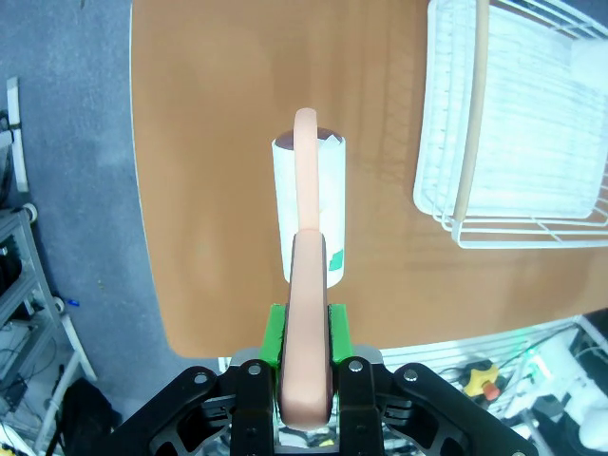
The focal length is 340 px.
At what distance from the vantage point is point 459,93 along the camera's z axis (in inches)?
16.36

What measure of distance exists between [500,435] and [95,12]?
1.421 meters

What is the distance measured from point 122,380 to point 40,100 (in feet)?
4.715

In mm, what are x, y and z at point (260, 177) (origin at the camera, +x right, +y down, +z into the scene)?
(-56, -73, 443)

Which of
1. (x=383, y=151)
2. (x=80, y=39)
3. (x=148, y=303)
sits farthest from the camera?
(x=148, y=303)

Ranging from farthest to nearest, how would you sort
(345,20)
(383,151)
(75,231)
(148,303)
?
(148,303)
(75,231)
(383,151)
(345,20)

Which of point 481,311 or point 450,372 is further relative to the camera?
point 450,372

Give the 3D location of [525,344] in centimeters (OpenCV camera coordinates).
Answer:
(62.1, 31.1, 78.7)

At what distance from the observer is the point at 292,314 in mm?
123

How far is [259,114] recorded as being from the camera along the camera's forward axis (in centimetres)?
40.9

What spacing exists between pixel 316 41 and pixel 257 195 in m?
0.214

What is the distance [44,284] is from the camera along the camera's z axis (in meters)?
1.202

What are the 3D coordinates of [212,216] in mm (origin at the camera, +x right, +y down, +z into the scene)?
(-124, -23, 457)

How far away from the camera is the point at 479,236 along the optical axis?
513 millimetres

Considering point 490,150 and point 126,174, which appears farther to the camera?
point 126,174

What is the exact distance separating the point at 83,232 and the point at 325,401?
57.02 inches

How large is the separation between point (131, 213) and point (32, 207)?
49.0cm

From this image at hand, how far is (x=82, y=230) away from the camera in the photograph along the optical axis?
1.214 m

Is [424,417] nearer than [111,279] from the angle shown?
Yes

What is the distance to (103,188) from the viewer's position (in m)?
1.160

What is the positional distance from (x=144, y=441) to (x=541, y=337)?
1047 mm

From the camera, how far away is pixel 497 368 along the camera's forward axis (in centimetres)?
75.1

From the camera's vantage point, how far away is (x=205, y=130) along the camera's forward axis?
1.343 feet
